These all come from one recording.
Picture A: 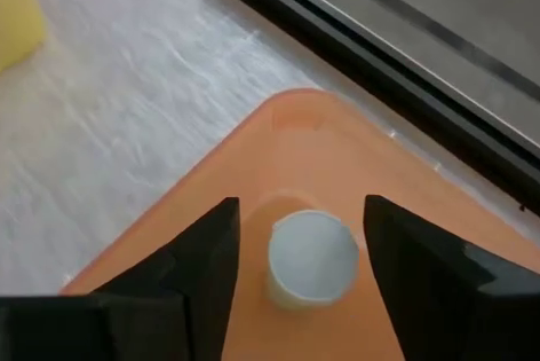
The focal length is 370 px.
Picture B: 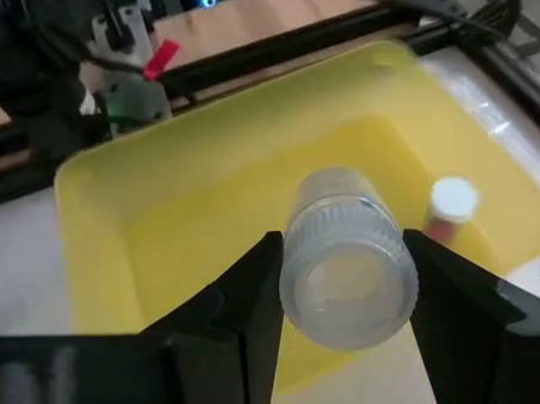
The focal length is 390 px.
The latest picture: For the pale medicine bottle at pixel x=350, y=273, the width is 3.0 cm.
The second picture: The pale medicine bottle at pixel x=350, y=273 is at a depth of 8.7 cm.
